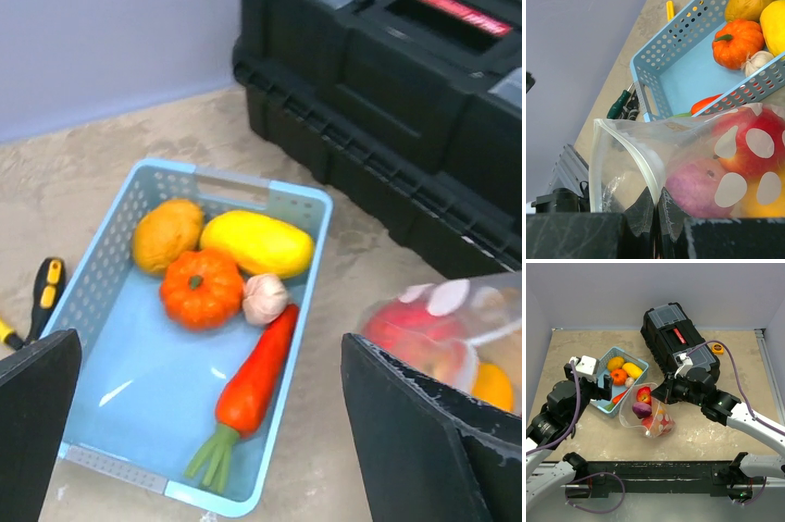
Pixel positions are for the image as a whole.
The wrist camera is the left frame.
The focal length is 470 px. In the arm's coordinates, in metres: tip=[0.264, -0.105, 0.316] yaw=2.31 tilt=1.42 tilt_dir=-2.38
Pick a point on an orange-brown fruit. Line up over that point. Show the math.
Orange-brown fruit: at (164, 234)
Going straight down, the gripper lands at: (249, 481)
Offset right in the image ≈ -0.082 m
Offset up in the image ≈ 0.226 m
Image right, in the arm's axes = (cos(yaw), sin(yaw)) = (cos(2.31), sin(2.31)) = (-0.674, 0.739)
Image up, in the arm's axes = (-sin(yaw), cos(yaw)) = (-0.739, -0.674)
Move = offset right × image right + offset up × image up = -0.082 × (-0.674, 0.739) + 0.226 × (-0.739, -0.674) = (-0.112, -0.213) m
Goal = tip + move = (0.264, -0.105) + (-0.112, -0.213) = (0.152, -0.318) m
Distance to move = √((-0.112)² + (-0.213)²) = 0.241 m
Already lined up (within 0.02 m)? 0.241 ≥ 0.02, so no
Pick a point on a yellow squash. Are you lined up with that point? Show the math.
Yellow squash: at (258, 242)
Going straight down, the gripper lands at: (249, 481)
Offset right in the image ≈ 0.014 m
Offset up in the image ≈ 0.209 m
Image right, in the arm's axes = (cos(yaw), sin(yaw)) = (cos(2.31), sin(2.31)) = (-0.674, 0.739)
Image up, in the arm's axes = (-sin(yaw), cos(yaw)) = (-0.739, -0.674)
Move = offset right × image right + offset up × image up = 0.014 × (-0.674, 0.739) + 0.209 × (-0.739, -0.674) = (-0.164, -0.131) m
Goal = tip + move = (0.264, -0.105) + (-0.164, -0.131) = (0.100, -0.236) m
Distance to move = √((-0.164)² + (-0.131)²) = 0.210 m
Lined up (within 0.02 m)? 0.210 ≥ 0.02, so no
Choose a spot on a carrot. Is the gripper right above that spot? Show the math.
Carrot: at (258, 374)
Going straight down, the gripper lands at: (249, 481)
Offset right in the image ≈ 0.010 m
Offset up in the image ≈ 0.083 m
Image right, in the arm's axes = (cos(yaw), sin(yaw)) = (cos(2.31), sin(2.31)) = (-0.674, 0.739)
Image up, in the arm's axes = (-sin(yaw), cos(yaw)) = (-0.739, -0.674)
Move = offset right × image right + offset up × image up = 0.010 × (-0.674, 0.739) + 0.083 × (-0.739, -0.674) = (-0.068, -0.049) m
Goal = tip + move = (0.264, -0.105) + (-0.068, -0.049) = (0.196, -0.154) m
Distance to move = √((-0.068)² + (-0.049)²) = 0.084 m
Lined up (within 0.02 m)? 0.084 ≥ 0.02, so no
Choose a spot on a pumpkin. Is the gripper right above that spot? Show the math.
Pumpkin: at (201, 289)
Going straight down, the gripper lands at: (249, 481)
Offset right in the image ≈ -0.041 m
Offset up in the image ≈ 0.161 m
Image right, in the arm's axes = (cos(yaw), sin(yaw)) = (cos(2.31), sin(2.31)) = (-0.674, 0.739)
Image up, in the arm's axes = (-sin(yaw), cos(yaw)) = (-0.739, -0.674)
Move = offset right × image right + offset up × image up = -0.041 × (-0.674, 0.739) + 0.161 × (-0.739, -0.674) = (-0.091, -0.139) m
Goal = tip + move = (0.264, -0.105) + (-0.091, -0.139) = (0.173, -0.244) m
Distance to move = √((-0.091)² + (-0.139)²) = 0.166 m
Lined up (within 0.02 m)? 0.166 ≥ 0.02, so no
